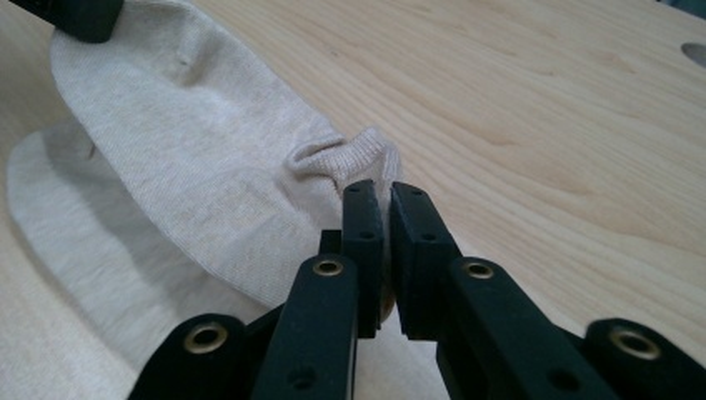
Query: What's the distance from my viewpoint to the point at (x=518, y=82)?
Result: 264 mm
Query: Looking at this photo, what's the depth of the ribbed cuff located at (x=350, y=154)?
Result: 127 mm
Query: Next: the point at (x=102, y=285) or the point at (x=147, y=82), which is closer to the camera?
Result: the point at (x=102, y=285)
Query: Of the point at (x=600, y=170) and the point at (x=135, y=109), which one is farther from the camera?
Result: the point at (x=600, y=170)
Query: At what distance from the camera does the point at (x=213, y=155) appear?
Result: 138 mm
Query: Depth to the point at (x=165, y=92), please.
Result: 154 mm
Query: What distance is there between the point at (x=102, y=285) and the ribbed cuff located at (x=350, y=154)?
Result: 103 mm
